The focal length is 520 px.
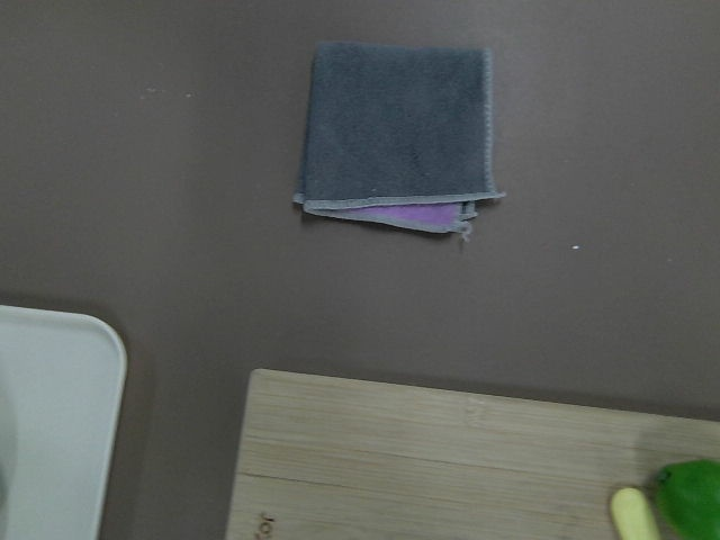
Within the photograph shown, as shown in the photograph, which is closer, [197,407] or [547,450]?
[547,450]

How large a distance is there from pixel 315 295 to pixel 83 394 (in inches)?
6.52

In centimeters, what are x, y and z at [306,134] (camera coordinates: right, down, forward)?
(-3.8, -9.4, 36.4)

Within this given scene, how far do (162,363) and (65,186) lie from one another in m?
0.143

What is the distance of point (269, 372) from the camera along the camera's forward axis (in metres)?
0.337

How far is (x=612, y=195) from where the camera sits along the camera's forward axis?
0.356 metres

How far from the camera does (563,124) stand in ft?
1.195

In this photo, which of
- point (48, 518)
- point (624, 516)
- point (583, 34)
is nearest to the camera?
point (624, 516)

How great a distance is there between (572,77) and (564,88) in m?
0.010

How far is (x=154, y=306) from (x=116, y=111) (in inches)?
5.68

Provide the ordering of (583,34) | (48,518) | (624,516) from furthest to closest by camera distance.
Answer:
1. (583,34)
2. (48,518)
3. (624,516)

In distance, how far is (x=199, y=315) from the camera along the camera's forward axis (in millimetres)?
354

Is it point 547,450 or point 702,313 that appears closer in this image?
point 547,450

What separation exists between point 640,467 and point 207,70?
0.392m

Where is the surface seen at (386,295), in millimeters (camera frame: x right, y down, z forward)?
(17, 18, 353)

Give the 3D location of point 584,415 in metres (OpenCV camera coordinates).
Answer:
(0.138, 0.091, 0.322)

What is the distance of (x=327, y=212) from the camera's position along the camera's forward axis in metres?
0.356

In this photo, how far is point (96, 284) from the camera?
0.355m

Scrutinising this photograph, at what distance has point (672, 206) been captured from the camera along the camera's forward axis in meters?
0.353

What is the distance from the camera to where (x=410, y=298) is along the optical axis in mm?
352

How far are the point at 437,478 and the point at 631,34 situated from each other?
0.336 metres

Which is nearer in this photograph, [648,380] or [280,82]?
[648,380]

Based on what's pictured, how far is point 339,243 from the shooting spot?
359mm
